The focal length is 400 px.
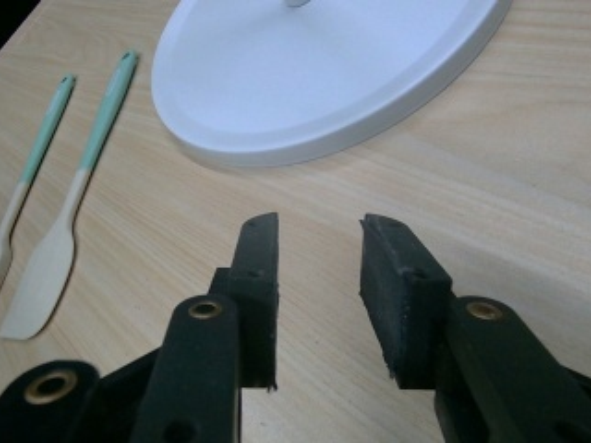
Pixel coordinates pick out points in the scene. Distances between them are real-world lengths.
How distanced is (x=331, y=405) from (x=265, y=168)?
107mm

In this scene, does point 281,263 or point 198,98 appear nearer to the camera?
point 281,263

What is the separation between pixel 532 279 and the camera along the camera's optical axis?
0.124 metres

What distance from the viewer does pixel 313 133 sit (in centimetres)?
17.0

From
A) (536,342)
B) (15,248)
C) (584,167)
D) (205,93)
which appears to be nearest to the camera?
(536,342)

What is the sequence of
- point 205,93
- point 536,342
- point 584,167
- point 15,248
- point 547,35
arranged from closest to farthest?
1. point 536,342
2. point 584,167
3. point 547,35
4. point 205,93
5. point 15,248

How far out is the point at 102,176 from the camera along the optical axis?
0.809 feet

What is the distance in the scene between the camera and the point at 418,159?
15.8 centimetres

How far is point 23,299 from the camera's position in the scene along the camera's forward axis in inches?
8.89

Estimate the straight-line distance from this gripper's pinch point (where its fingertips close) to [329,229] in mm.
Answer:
50

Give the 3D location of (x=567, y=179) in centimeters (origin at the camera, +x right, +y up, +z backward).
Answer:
(8.8, 1.3, -13.2)

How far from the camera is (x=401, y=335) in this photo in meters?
0.077

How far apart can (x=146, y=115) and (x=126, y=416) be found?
0.226m

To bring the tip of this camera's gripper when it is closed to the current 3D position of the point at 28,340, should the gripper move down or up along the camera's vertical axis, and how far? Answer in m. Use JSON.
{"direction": "down", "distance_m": 0.056}

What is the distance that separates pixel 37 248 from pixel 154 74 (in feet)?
0.425

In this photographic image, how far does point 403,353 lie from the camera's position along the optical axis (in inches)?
3.07

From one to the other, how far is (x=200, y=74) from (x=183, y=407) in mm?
212

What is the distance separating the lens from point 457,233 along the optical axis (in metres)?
0.140

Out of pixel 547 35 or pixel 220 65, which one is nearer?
pixel 547 35

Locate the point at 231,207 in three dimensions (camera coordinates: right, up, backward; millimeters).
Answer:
(-30, 7, -190)

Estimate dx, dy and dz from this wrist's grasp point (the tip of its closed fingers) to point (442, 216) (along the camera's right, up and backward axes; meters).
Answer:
(0.046, 0.010, -0.032)

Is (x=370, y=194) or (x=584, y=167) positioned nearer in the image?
(x=584, y=167)

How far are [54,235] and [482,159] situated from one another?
9.27 inches

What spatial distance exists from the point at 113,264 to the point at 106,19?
258 mm

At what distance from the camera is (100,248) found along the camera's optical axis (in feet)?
0.716

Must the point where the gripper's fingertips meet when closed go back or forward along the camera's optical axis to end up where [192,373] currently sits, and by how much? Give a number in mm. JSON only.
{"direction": "back", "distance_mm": 58}

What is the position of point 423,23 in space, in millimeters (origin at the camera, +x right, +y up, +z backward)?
(54, 84, -170)
